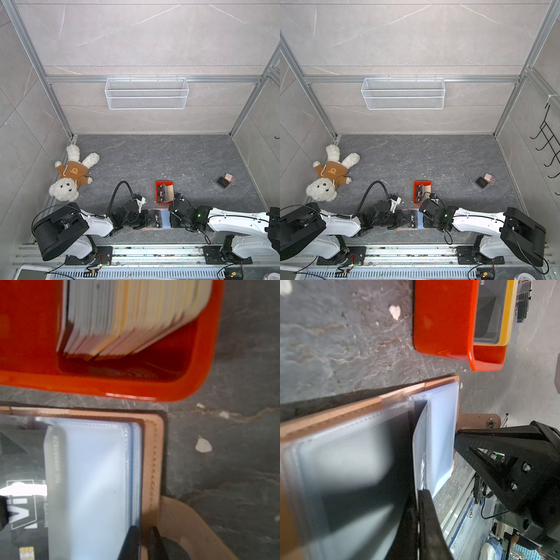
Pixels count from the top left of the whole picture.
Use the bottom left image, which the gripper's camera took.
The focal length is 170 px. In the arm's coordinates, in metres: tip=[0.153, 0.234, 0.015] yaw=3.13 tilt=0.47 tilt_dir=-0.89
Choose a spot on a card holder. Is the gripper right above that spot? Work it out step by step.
Card holder: pixel (153, 452)
Where the gripper would land: (143, 534)
Gap right in the picture ≈ 0.005 m
Gap up in the picture ≈ 0.042 m
Picture right, in the arm's axes = (cos(yaw), sin(yaw)) = (cos(3.13), sin(3.13)) = (-1.000, 0.012)
Picture up, in the arm's axes = (-sin(yaw), cos(yaw)) = (-0.012, -1.000)
Move = gap right × picture right + gap up × picture up = 0.005 × (-1.000, 0.012) + 0.042 × (-0.012, -1.000) = (-0.006, -0.042) m
Goal = tip + move = (0.153, 0.234) + (-0.006, -0.042) = (0.147, 0.192) m
Length of the move = √((-0.006)² + (-0.042)²) = 0.042 m
Lined up (within 0.02 m)? 0.042 ≥ 0.02, so no
